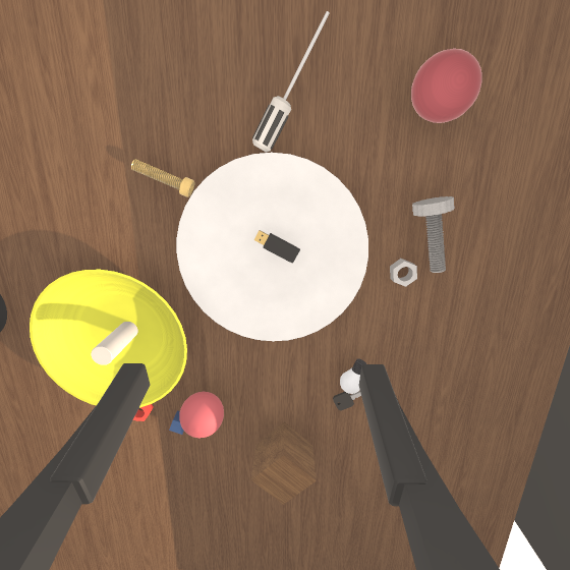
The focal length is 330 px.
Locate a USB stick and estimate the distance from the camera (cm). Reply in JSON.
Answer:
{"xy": [277, 245], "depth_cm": 35.8}

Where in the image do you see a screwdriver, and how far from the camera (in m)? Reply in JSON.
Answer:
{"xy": [279, 110], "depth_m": 0.311}

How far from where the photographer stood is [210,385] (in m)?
0.431

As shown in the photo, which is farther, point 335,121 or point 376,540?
point 376,540

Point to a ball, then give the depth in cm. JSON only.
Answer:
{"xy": [446, 86], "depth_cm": 27.3}

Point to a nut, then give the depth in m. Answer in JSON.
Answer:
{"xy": [408, 277], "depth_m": 0.373}

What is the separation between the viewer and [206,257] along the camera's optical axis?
14.46 inches

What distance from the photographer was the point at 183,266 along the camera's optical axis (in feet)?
1.200

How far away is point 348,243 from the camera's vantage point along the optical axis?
1.177 feet

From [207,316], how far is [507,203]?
1.168 ft

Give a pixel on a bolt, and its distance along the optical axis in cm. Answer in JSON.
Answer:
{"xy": [164, 177], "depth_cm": 33.8}

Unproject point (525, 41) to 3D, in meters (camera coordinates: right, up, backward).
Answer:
(0.223, 0.226, -0.309)

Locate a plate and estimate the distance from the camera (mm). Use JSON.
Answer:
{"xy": [258, 275], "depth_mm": 379}

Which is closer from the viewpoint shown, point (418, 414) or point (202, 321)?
point (202, 321)

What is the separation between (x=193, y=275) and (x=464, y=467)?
0.455 m

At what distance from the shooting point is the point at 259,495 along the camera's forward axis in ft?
1.606

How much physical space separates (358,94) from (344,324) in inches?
9.67

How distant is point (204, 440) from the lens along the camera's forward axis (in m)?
0.459

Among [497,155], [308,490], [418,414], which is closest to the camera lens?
[497,155]

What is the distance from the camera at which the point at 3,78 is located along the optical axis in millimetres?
324

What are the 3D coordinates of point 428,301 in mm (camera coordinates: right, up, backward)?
(168, -20, -391)

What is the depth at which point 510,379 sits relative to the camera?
1.386ft

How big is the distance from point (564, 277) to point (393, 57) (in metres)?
0.306
